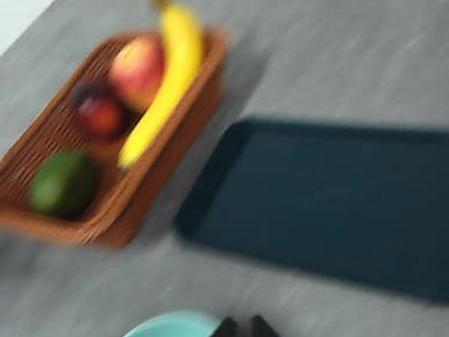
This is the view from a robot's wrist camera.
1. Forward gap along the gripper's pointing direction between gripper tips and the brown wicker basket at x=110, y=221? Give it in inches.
12.4 in
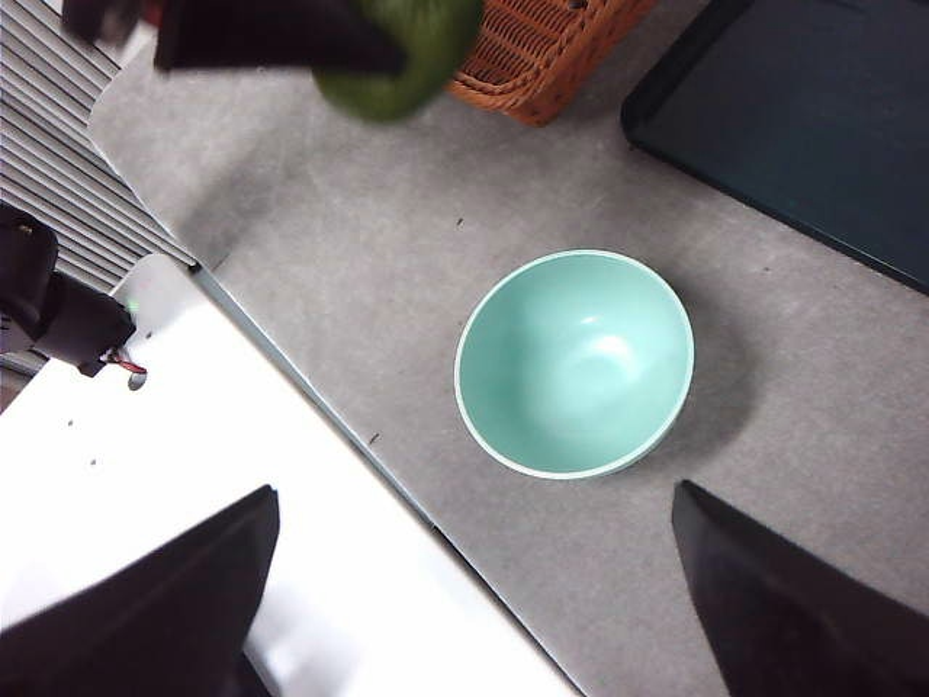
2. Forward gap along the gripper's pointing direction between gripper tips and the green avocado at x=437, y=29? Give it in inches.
5.4 in
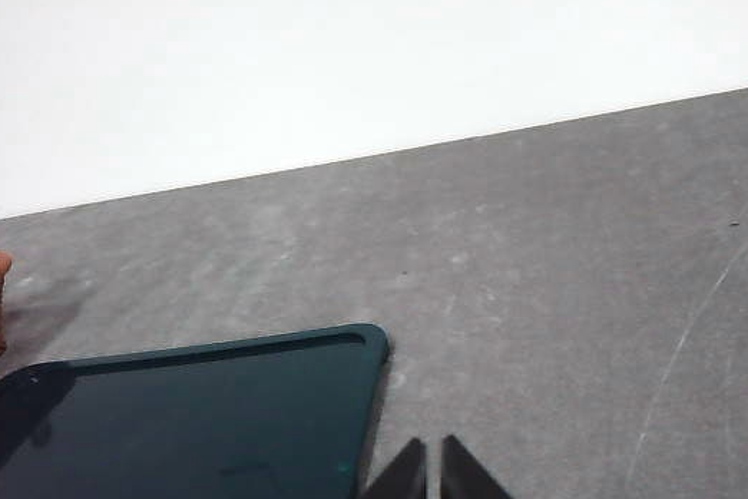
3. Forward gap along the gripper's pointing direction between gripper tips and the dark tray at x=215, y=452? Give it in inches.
7.0 in
